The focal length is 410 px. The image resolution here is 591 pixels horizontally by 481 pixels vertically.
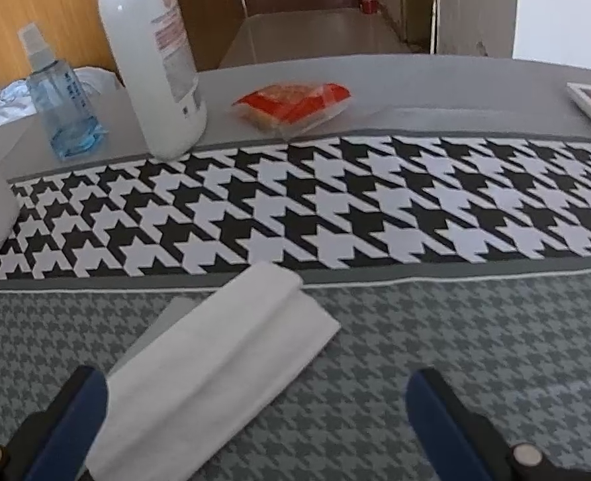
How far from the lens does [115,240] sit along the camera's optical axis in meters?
0.230

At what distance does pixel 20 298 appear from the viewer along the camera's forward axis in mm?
205

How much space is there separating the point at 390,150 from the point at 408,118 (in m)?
0.050

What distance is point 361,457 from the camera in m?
0.133

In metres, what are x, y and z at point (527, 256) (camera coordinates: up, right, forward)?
(-0.007, 0.124, 0.191)

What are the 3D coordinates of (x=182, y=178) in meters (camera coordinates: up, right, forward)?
(0.043, -0.076, 0.267)

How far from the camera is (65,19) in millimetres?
1073

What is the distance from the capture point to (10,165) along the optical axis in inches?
13.16

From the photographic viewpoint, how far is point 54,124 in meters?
0.291

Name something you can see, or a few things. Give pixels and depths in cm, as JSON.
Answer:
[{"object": "white pump bottle", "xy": [153, 53], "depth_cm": 23.0}]

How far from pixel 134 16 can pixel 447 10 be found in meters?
1.777

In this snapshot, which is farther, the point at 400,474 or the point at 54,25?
the point at 54,25

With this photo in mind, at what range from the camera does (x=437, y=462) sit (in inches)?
3.36

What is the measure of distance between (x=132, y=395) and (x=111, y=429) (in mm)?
16

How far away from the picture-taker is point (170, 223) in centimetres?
23.5

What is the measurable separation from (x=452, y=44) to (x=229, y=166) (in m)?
1.725

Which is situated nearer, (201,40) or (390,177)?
(390,177)

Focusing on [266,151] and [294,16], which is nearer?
[266,151]
